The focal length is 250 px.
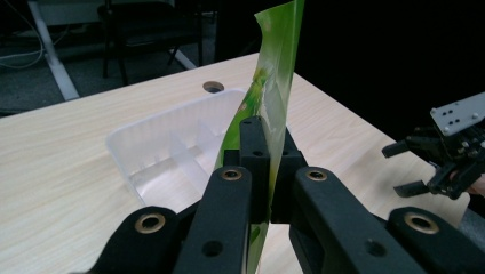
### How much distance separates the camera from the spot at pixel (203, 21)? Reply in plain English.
90.1 inches from the camera.

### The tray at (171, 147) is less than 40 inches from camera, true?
yes

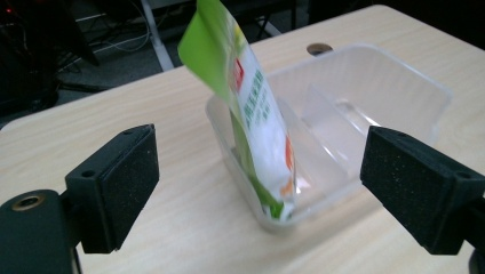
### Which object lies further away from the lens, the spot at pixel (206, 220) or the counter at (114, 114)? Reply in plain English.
The counter at (114, 114) is the more distant one.

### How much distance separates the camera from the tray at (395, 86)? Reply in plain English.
11.8 inches, roughly.

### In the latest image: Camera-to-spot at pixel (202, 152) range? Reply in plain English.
Maybe 13.1 inches.

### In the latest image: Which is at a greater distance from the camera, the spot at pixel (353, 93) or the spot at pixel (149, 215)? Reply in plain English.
The spot at pixel (353, 93) is farther.

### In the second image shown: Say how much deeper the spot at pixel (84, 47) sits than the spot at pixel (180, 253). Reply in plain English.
Close to 40.9 inches.

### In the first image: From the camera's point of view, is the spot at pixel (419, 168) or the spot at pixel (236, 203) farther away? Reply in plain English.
The more distant is the spot at pixel (419, 168).

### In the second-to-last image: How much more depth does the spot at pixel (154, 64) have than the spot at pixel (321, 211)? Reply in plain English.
Looks like 63.2 inches.

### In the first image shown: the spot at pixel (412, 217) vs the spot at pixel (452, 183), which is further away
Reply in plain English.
The spot at pixel (452, 183) is more distant.

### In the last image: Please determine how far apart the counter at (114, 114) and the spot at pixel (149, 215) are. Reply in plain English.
Around 7.3 inches, point to point.

